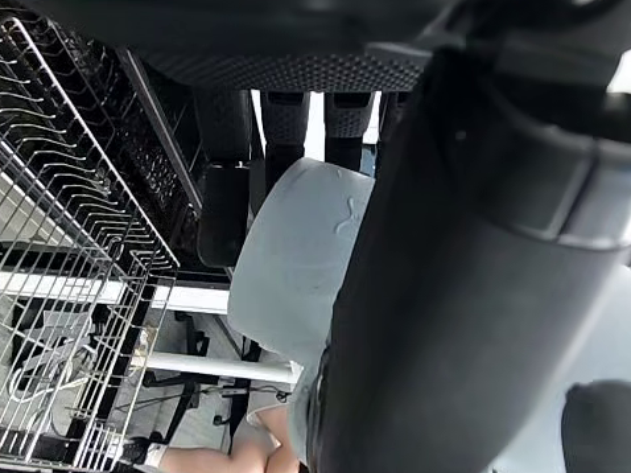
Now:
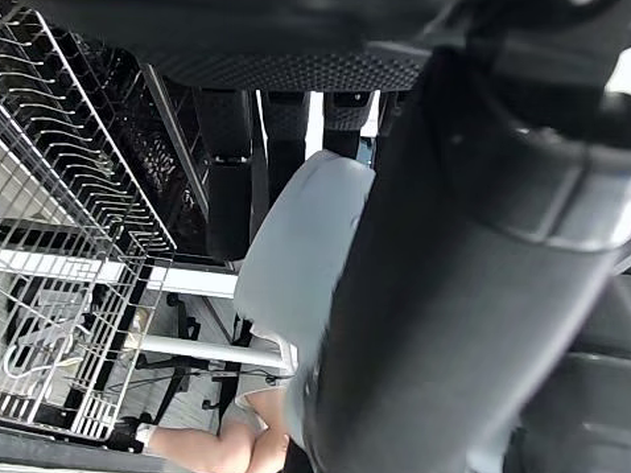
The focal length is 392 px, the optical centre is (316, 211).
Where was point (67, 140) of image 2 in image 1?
[62, 160]
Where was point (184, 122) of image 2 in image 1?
[184, 136]
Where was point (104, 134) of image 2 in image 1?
[100, 152]
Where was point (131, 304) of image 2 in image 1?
[134, 326]
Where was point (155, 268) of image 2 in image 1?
[158, 288]
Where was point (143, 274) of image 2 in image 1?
[146, 294]
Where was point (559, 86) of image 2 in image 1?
on the gripper
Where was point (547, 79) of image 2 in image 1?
on the gripper
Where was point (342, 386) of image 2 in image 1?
on the gripper
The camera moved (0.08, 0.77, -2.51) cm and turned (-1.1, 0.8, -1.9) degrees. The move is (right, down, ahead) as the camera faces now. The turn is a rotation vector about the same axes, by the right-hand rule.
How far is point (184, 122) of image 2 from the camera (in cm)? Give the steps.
In image 1: (184, 136)
Lens distortion: small
Corrected for the turn = (184, 136) rotated by (1.1, -0.8, 1.9) degrees = (180, 123)
Shift in x = 180 − 184 = -4 px, too small to triangulate
Estimated depth ≈ 45.4 cm
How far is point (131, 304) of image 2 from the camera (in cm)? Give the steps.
In image 1: (134, 326)
Lens distortion: small
Corrected for the turn = (134, 326) rotated by (1.1, -0.8, 1.9) degrees = (125, 312)
Shift in y = 312 − 304 = 8 px, too small to triangulate
Estimated depth ≈ 69.0 cm
